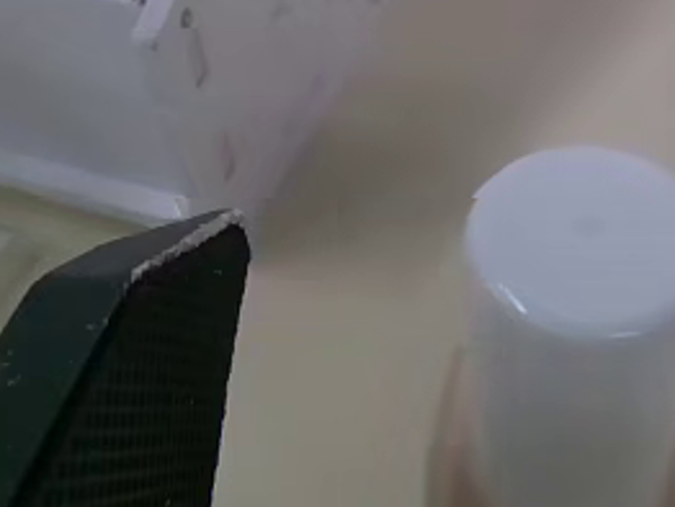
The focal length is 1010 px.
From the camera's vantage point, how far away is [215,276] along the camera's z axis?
0.094 meters

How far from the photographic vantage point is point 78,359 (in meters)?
0.070

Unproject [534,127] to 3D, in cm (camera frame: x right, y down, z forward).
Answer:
(5.0, -3.2, 25.1)

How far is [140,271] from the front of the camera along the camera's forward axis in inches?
3.10

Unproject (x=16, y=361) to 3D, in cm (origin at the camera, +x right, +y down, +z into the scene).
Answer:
(-2.0, 0.7, 7.1)

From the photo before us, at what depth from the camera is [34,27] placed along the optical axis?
7.94 inches

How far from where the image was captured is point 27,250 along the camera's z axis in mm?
243

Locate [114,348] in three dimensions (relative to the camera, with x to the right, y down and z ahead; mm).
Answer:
(-15, 6, 73)

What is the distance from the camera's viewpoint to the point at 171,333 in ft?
0.272

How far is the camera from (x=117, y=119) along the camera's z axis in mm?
212

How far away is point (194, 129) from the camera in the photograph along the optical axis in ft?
0.656

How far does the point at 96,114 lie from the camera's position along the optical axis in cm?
21.4
